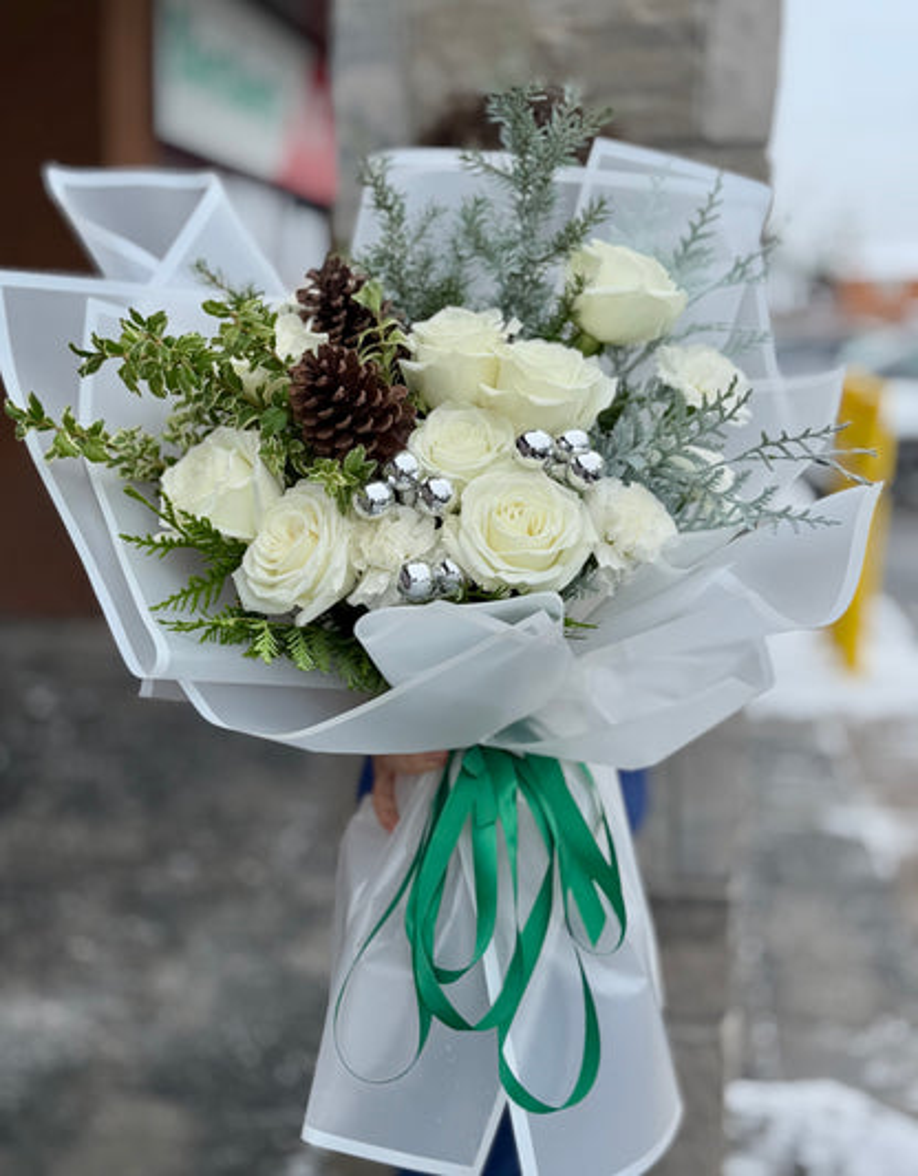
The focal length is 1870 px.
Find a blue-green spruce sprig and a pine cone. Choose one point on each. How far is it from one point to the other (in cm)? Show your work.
Blue-green spruce sprig: at (698, 477), depth ≈ 118.2 cm
Pine cone: at (349, 404), depth ≈ 112.5 cm
Offset in the image plane ≈ 22.1 cm
Depth offset = 118.2 - 112.5 = 5.7 cm
Total distance = √(offset in the image plane² + depth offset²) = √(22.1² + 5.7²) = 22.8 cm
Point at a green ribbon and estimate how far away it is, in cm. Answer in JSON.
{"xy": [566, 863], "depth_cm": 128.5}
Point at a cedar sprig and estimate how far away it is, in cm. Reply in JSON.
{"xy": [287, 645], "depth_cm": 117.5}
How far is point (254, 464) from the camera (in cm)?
115.4
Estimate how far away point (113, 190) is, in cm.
144.8
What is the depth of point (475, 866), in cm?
127.0
